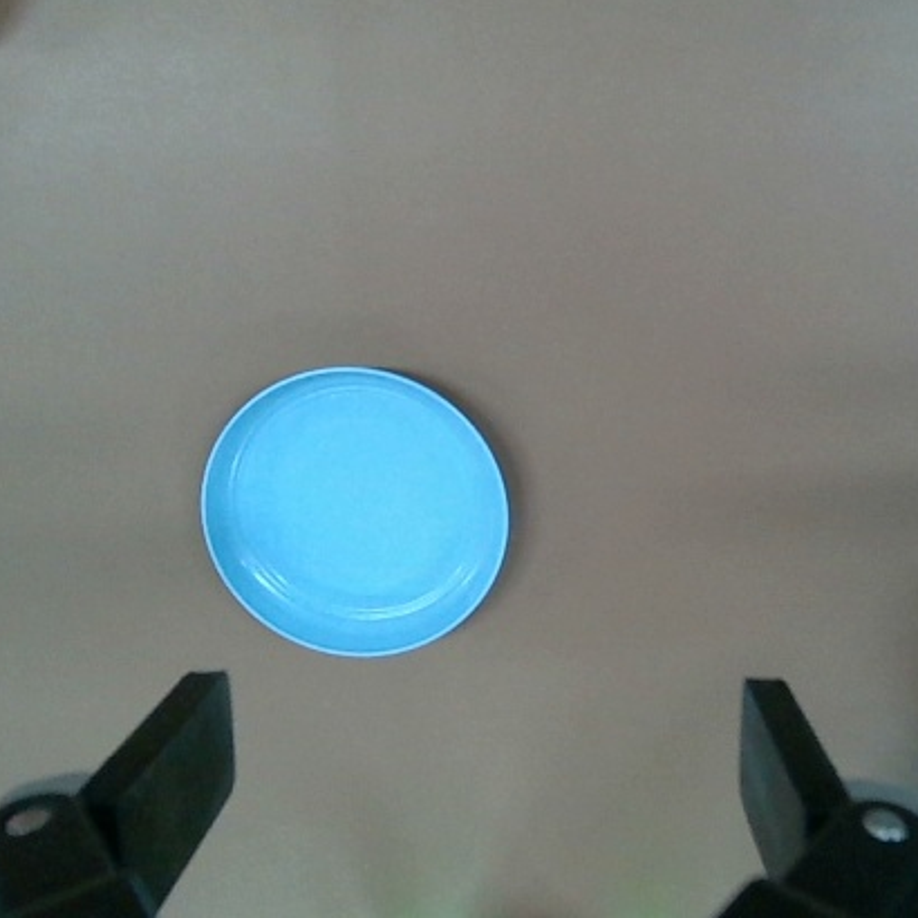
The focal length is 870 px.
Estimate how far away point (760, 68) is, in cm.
51.7
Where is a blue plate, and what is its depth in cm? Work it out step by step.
Pixel: (354, 493)
Edges: (202, 511), (507, 511)
Span in pixels = 507 - 202 = 305 px
Real span ≈ 20.1 cm
Depth = focal length × real span / span in pixels = 870 × 20.1 / 305 = 57.3 cm
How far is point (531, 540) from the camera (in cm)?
58.5
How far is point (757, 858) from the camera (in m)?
0.640
